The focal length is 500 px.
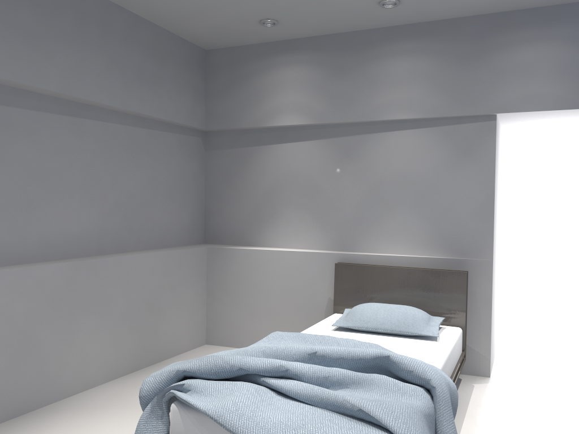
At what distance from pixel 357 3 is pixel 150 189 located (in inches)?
86.3

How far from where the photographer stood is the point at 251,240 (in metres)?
4.70

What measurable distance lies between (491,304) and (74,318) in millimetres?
3005

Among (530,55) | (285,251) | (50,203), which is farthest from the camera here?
(285,251)

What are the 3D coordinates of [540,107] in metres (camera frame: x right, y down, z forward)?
(1.82, -0.79, 3.62)

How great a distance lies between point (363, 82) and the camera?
163 inches

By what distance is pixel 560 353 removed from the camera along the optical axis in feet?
14.7

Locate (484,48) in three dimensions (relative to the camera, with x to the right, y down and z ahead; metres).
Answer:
(1.47, -1.27, 3.76)

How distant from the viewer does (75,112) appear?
3504 mm

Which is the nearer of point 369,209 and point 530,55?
point 530,55

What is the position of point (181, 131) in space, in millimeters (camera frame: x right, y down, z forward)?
(-983, -782, 4577)

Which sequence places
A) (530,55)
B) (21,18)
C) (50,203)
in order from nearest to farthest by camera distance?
(21,18) < (50,203) < (530,55)

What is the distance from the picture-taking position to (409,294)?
3.85m

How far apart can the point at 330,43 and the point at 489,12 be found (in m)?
1.26

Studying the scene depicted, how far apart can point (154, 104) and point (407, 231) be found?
2.30m

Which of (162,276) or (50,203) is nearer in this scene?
(50,203)

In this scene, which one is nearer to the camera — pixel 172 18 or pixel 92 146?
pixel 92 146

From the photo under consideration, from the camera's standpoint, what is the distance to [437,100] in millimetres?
3913

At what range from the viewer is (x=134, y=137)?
4.03 metres

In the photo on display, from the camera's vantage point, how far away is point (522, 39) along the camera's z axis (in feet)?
12.0

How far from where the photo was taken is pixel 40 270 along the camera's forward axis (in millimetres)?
3125

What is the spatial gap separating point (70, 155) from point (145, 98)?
2.67 ft

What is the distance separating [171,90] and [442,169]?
2347mm
